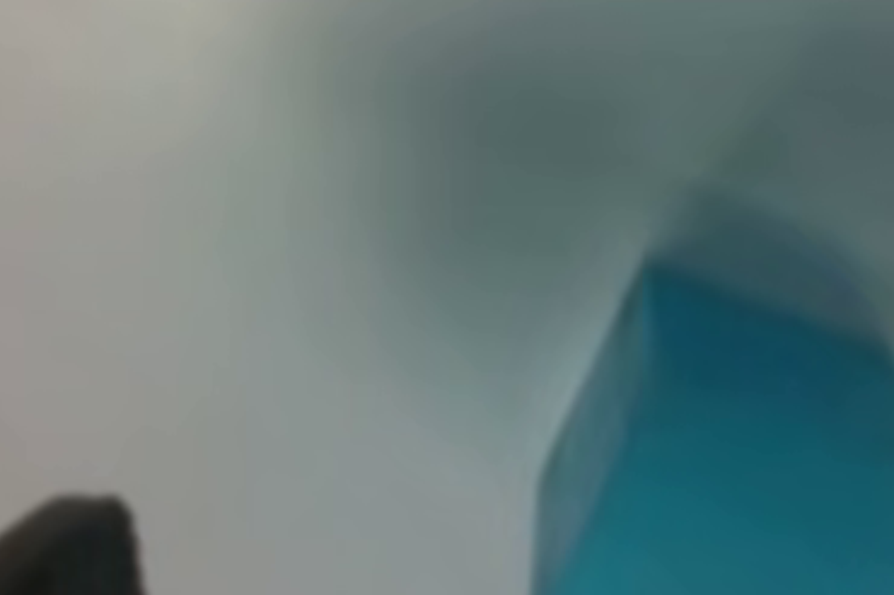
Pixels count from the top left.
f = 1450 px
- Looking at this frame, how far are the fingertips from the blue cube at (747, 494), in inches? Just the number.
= 1.7
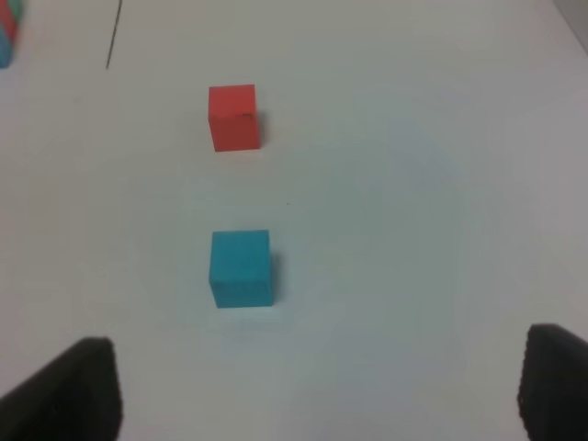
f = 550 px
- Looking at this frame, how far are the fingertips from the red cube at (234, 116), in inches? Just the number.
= 13.9
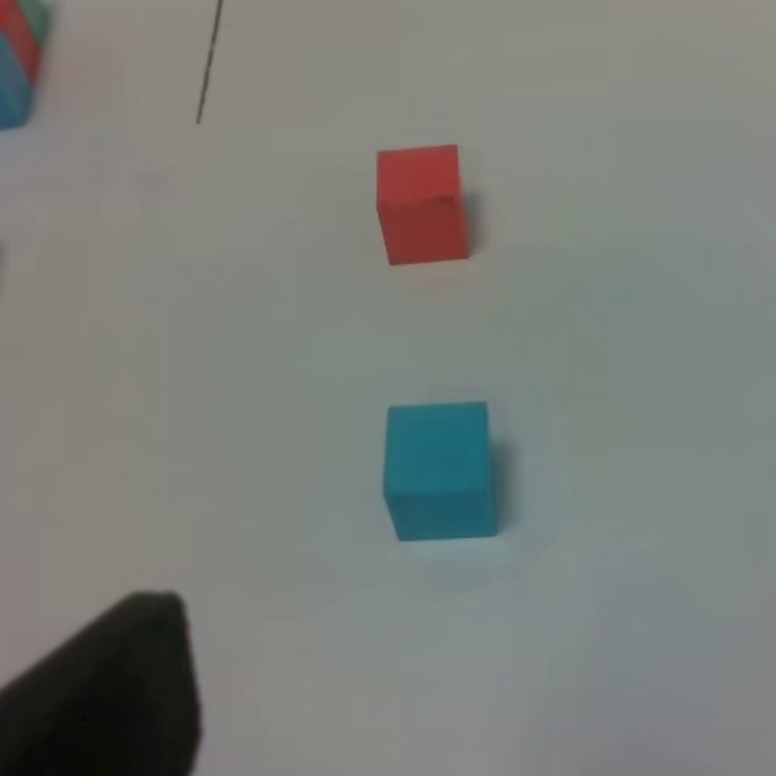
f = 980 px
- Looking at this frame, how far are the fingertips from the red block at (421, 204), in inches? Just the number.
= 14.0
